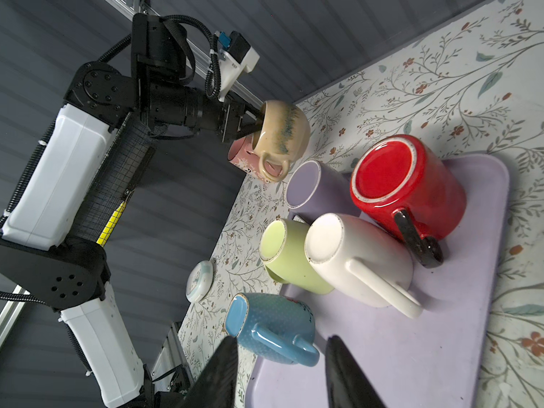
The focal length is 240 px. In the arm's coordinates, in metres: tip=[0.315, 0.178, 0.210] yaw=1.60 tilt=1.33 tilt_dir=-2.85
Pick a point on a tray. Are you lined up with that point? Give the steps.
Tray: at (417, 358)
Going straight down, the gripper lands at: (461, 397)
Error right in the picture ≈ -0.024 m
Error up in the picture ≈ 0.031 m
Picture right, in the arm's axes = (cos(yaw), sin(yaw)) = (cos(1.60), sin(1.60)) = (-0.029, 1.000)
Picture up, in the arm's axes = (-sin(yaw), cos(yaw)) = (-1.000, -0.029)
Move = error right × picture right + error up × picture up = -0.024 × (-0.029, 1.000) + 0.031 × (-1.000, -0.029) = (-0.030, -0.025) m
Target = tip + move = (0.315, 0.178) + (-0.030, -0.025) = (0.285, 0.153) m
Distance to move = √((-0.030)² + (-0.025)²) = 0.039 m
Lined up (within 0.02 m)? 0.039 ≥ 0.02, so no
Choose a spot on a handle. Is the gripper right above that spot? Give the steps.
Handle: at (298, 351)
Going straight down, the gripper lands at: (461, 397)
Error right in the picture ≈ -0.133 m
Error up in the picture ≈ 0.049 m
Picture right, in the arm's axes = (cos(yaw), sin(yaw)) = (cos(1.60), sin(1.60)) = (-0.029, 1.000)
Picture up, in the arm's axes = (-sin(yaw), cos(yaw)) = (-1.000, -0.029)
Move = error right × picture right + error up × picture up = -0.133 × (-0.029, 1.000) + 0.049 × (-1.000, -0.029) = (-0.045, -0.134) m
Target = tip + move = (0.315, 0.178) + (-0.045, -0.134) = (0.270, 0.044) m
Distance to move = √((-0.045)² + (-0.134)²) = 0.141 m
Lined up (within 0.02 m)? 0.141 ≥ 0.02, so no
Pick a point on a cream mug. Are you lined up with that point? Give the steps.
Cream mug: at (281, 142)
Going straight down, the gripper lands at: (461, 397)
Error right in the picture ≈ -0.086 m
Error up in the picture ≈ 0.324 m
Picture right, in the arm's axes = (cos(yaw), sin(yaw)) = (cos(1.60), sin(1.60)) = (-0.029, 1.000)
Picture up, in the arm's axes = (-sin(yaw), cos(yaw)) = (-1.000, -0.029)
Move = error right × picture right + error up × picture up = -0.086 × (-0.029, 1.000) + 0.324 × (-1.000, -0.029) = (-0.322, -0.095) m
Target = tip + move = (0.315, 0.178) + (-0.322, -0.095) = (-0.007, 0.083) m
Distance to move = √((-0.322)² + (-0.095)²) = 0.336 m
Lined up (within 0.02 m)? 0.336 ≥ 0.02, so no
